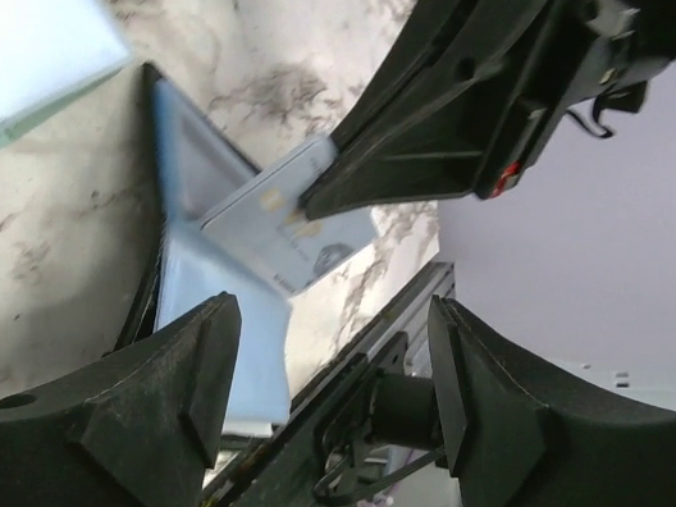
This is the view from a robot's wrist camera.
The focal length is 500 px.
> Which is nearer to us in this shot, point (106, 397) or point (519, 169)?
point (106, 397)
> Point (567, 411) — depth? Answer in cm.
6.7
> From the camera, how far is point (525, 391)? Answer in cm.
8.0
> In the actual world, point (106, 397) is how far from point (619, 268)? Answer in cm.
66.7
> What's the distance from my viewpoint to point (339, 101)? Answer in cm.
39.6
> Can you tell how far point (619, 268) is from the camera? Answer in cm.
61.9
> From where this photo was taken, how far away is point (416, 359)? Answer in cm.
59.1
